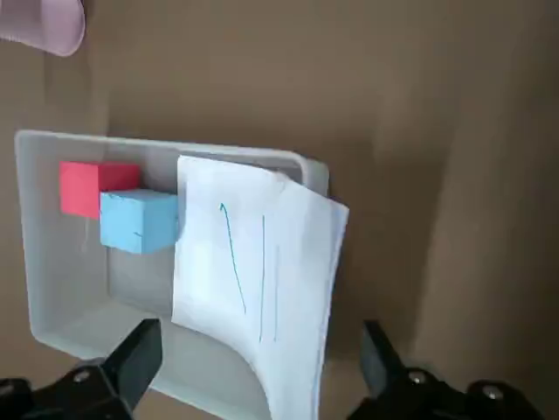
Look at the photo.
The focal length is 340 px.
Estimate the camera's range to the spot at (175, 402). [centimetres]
46.7 cm
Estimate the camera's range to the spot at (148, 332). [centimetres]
12.7 cm
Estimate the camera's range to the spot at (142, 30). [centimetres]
39.0 cm
